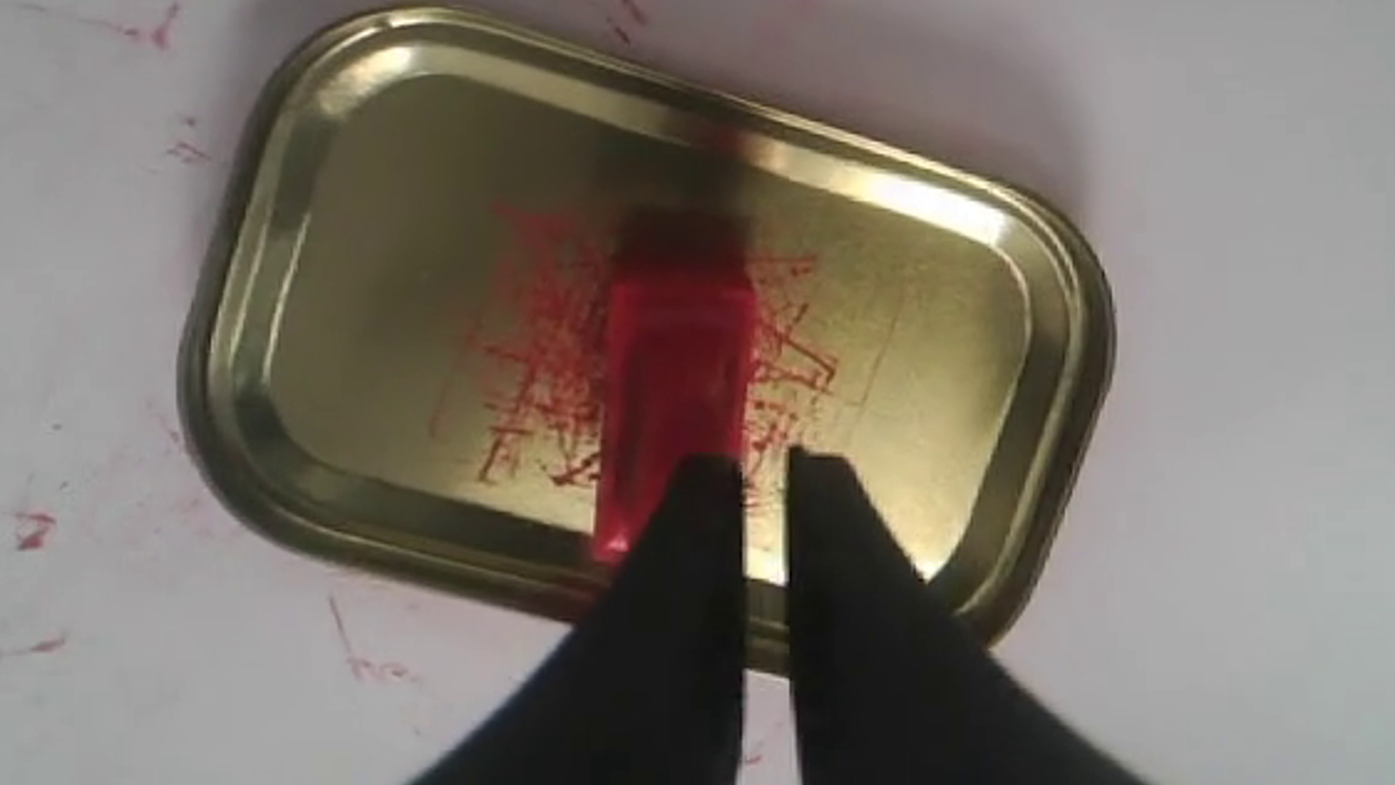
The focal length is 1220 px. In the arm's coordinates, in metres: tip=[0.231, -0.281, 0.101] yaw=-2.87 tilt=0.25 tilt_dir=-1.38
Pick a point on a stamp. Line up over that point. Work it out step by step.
Stamp: at (678, 334)
Spot straight below the gripper: (749, 404)
Error right in the picture ≈ -0.010 m
Error up in the picture ≈ 0.010 m
Picture right, in the arm's axes = (cos(yaw), sin(yaw)) = (cos(-2.87), sin(-2.87)) = (-0.963, -0.268)
Picture up, in the arm's axes = (-sin(yaw), cos(yaw)) = (0.268, -0.963)
Move = error right × picture right + error up × picture up = -0.010 × (-0.963, -0.268) + 0.010 × (0.268, -0.963) = (0.012, -0.007) m
New position = tip + move = (0.231, -0.281) + (0.012, -0.007) = (0.243, -0.288) m
Distance to move = √(0.012² + (-0.007)²) = 0.014 m
Lined up already (within 0.02 m)? 0.014 < 0.02, so yes
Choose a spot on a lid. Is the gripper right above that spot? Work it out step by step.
Lid: at (237, 301)
Spot straight below the gripper: (749, 404)
Error right in the picture ≈ -0.074 m
Error up in the picture ≈ 0.012 m
Picture right, in the arm's axes = (cos(yaw), sin(yaw)) = (cos(-2.87), sin(-2.87)) = (-0.963, -0.268)
Picture up, in the arm's axes = (-sin(yaw), cos(yaw)) = (0.268, -0.963)
Move = error right × picture right + error up × picture up = -0.074 × (-0.963, -0.268) + 0.012 × (0.268, -0.963) = (0.074, 0.008) m
New position = tip + move = (0.231, -0.281) + (0.074, 0.008) = (0.305, -0.273) m
Distance to move = √(0.074² + 0.008²) = 0.074 m
Lined up (within 0.02 m)? 0.074 ≥ 0.02, so no
